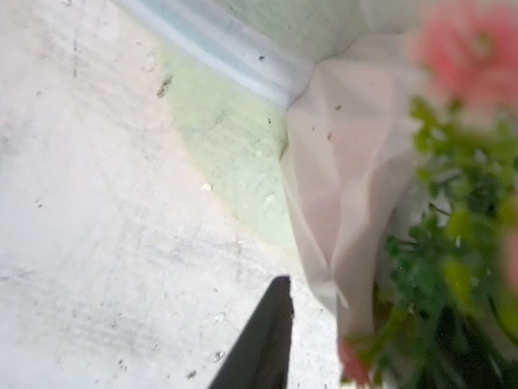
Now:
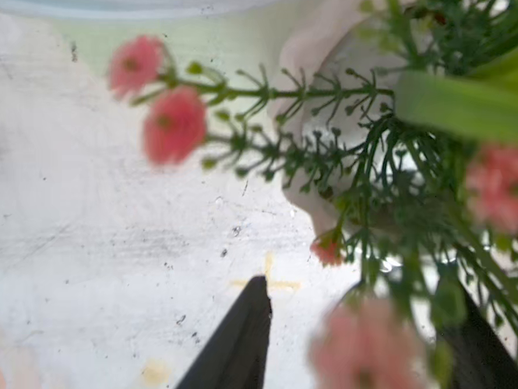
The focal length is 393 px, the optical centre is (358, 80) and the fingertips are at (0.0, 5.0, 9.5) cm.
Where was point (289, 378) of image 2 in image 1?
out of view
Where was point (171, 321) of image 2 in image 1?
out of view
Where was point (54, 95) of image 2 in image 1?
[112, 120]
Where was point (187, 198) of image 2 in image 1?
[188, 299]
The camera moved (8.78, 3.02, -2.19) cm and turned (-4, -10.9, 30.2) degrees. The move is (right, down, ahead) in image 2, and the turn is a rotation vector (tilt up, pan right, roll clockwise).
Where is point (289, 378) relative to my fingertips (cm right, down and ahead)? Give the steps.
Match in image 1: out of view, so can't triangulate
Estimated depth ≈ 19.6 cm
Right of the camera ≈ -3.5 cm
Down from the camera ≈ 14.0 cm
Offset = (right, down, depth) − fingertips = (-3.5, 14.0, 19.6) − (0.0, 5.0, 9.5) = (-3.5, 9.0, 10.1) cm
Between the fingers? no
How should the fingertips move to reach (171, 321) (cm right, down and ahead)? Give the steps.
Match in image 1: out of view, so can't triangulate
Estimated depth ≈ 18.4 cm
Right of the camera ≈ -8.8 cm
Down from the camera ≈ 10.6 cm
Offset = (right, down, depth) − fingertips = (-8.8, 10.6, 18.4) − (0.0, 5.0, 9.5) = (-8.8, 5.6, 8.9) cm
Between the fingers? no
